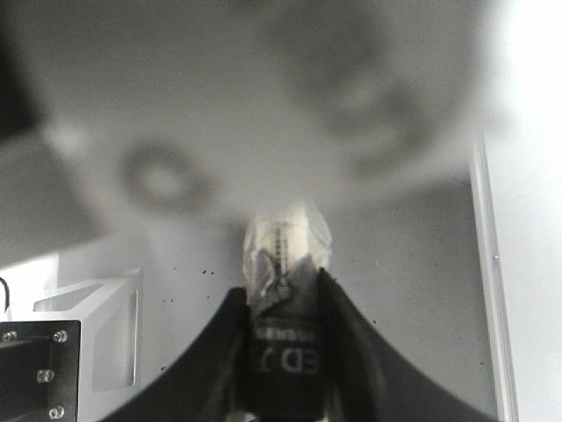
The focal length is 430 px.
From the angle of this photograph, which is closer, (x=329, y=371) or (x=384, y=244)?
(x=329, y=371)

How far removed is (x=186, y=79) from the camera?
5.60 inches

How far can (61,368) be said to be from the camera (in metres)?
0.318

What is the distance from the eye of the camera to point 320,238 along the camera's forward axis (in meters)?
0.123

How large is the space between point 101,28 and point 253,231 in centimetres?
7.8

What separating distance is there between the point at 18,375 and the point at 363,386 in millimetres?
304

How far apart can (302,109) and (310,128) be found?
1.7 centimetres

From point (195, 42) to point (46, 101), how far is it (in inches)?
2.31

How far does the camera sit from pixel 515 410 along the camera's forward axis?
1.064 ft

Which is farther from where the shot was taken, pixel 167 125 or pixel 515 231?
pixel 515 231

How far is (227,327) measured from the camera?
93 millimetres

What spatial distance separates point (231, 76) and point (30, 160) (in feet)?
0.311

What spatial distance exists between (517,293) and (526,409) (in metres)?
0.083

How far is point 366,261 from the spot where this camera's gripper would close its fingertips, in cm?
91.6

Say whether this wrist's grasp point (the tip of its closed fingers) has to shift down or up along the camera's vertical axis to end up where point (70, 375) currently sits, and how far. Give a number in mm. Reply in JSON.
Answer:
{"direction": "down", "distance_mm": 95}

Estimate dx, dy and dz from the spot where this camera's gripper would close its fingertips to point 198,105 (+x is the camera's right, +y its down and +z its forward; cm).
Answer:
(-3.1, -6.5, 3.4)

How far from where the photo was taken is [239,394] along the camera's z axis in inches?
2.67

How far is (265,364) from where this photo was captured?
7.7 centimetres

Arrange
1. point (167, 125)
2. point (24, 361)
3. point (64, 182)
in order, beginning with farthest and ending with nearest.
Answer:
1. point (24, 361)
2. point (64, 182)
3. point (167, 125)

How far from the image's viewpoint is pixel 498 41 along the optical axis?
34.9cm

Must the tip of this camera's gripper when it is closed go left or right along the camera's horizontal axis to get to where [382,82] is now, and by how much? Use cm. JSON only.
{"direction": "right", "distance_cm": 5.5}

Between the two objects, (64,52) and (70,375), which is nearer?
(64,52)

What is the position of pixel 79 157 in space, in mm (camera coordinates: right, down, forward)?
(-80, -17, 175)

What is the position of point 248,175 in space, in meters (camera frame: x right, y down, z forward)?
(-0.012, -0.010, 0.178)

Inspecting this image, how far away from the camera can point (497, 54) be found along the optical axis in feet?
1.147

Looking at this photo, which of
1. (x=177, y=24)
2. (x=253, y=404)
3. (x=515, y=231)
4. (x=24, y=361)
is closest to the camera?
(x=253, y=404)

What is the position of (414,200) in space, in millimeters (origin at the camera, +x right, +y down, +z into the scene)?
(316, -2, 1009)
